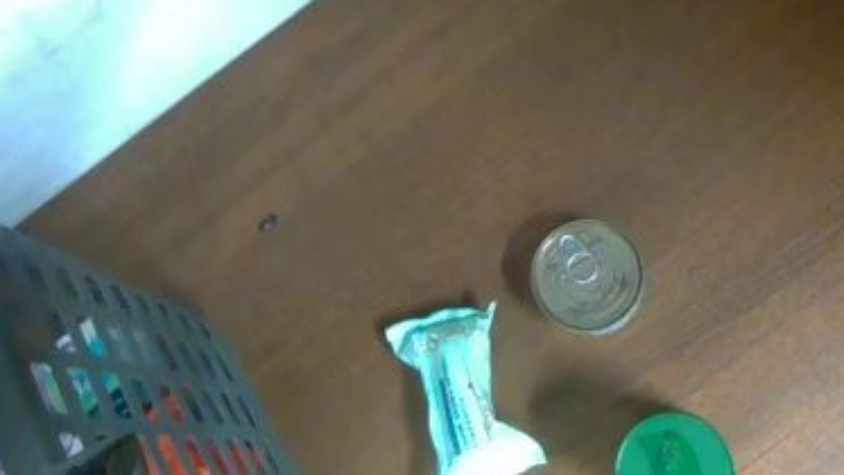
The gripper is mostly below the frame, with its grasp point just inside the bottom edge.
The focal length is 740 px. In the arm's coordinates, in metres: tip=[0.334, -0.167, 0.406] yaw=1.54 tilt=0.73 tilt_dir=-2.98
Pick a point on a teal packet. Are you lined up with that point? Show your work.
Teal packet: at (487, 453)
Going straight down, the gripper lands at: (630, 432)
Error right in the image ≈ -0.090 m
Error up in the image ≈ -0.015 m
Image right, in the arm's axes = (cos(yaw), sin(yaw)) = (cos(1.54), sin(1.54)) = (0.031, 1.000)
Image up, in the arm's axes = (-sin(yaw), cos(yaw)) = (-1.000, 0.031)
Move = error right * image right + error up * image up = -0.090 * (0.031, 1.000) + (-0.015) * (-1.000, 0.031) = (0.012, -0.090) m
Goal = tip + move = (0.334, -0.167) + (0.012, -0.090) = (0.346, -0.257) m
Length of the move = sqrt(0.012^2 + (-0.090)^2) = 0.091 m
Lined up (within 0.02 m)? 0.091 >= 0.02, so no
